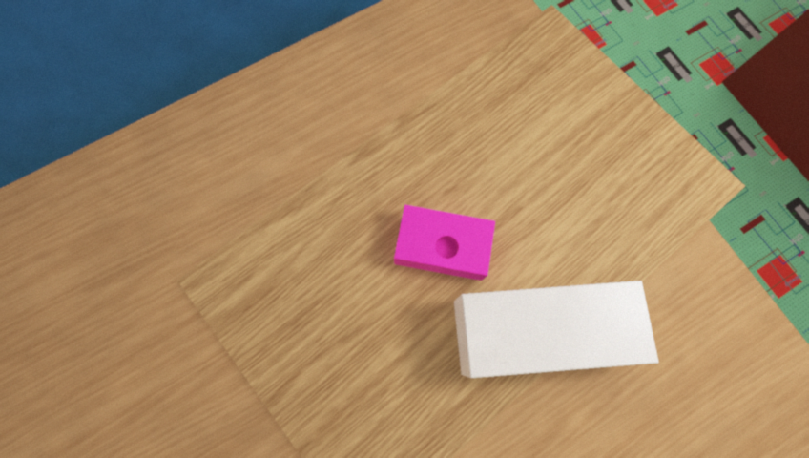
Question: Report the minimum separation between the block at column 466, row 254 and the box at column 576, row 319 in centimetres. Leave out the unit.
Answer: 1.7

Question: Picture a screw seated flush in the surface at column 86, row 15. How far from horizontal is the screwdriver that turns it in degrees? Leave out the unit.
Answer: 0

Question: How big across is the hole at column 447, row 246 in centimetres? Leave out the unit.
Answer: 2.1

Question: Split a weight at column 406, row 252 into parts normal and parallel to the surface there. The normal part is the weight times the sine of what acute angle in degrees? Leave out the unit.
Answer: 90

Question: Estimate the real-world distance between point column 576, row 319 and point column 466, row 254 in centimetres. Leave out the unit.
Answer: 10.1

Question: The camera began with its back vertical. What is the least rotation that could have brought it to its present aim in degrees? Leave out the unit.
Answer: 75

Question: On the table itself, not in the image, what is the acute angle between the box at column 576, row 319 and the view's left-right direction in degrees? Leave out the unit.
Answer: 4

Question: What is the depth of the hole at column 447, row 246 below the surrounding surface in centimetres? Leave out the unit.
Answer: 1.2

